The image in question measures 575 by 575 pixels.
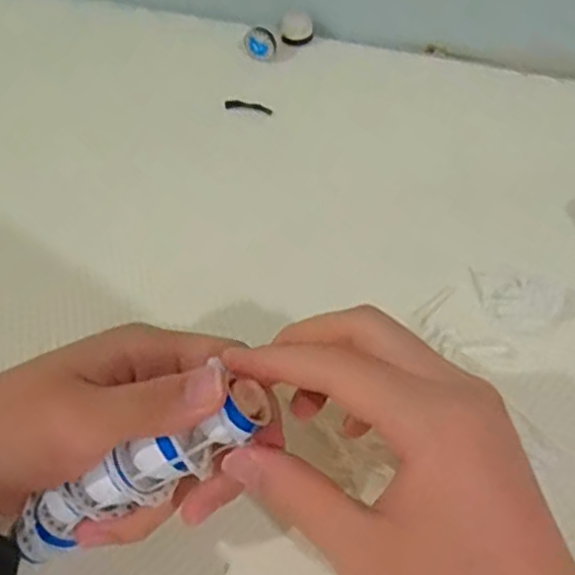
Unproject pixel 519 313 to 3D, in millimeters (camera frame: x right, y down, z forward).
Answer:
(142, 16, 406)

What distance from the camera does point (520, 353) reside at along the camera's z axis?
0.39 m

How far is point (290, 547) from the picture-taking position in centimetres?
33.2

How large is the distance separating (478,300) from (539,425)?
87mm

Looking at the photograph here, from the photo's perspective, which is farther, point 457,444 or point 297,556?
point 297,556

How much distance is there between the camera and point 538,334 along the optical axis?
39.9 cm

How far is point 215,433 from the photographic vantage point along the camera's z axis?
0.26m

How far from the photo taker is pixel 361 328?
25.2 cm

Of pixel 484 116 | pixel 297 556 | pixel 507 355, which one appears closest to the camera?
pixel 297 556

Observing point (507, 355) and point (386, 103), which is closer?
point (507, 355)

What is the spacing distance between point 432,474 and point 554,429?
0.19 metres

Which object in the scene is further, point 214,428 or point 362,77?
point 362,77

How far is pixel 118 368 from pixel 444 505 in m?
0.14

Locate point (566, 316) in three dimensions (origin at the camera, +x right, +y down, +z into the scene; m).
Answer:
(0.170, 0.018, 0.405)

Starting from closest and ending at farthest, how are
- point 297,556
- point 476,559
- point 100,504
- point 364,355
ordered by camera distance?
point 476,559 < point 364,355 < point 100,504 < point 297,556

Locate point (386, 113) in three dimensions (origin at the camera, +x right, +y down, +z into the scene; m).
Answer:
(0.082, -0.145, 0.556)

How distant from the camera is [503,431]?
22.6 centimetres

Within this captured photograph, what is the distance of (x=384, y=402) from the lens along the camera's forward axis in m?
0.23

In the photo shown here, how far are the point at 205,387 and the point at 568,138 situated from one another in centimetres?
39.7

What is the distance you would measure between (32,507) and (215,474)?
3.31 inches

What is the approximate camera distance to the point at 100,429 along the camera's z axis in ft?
0.82

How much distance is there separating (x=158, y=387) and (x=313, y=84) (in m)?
0.38

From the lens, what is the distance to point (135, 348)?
0.908ft
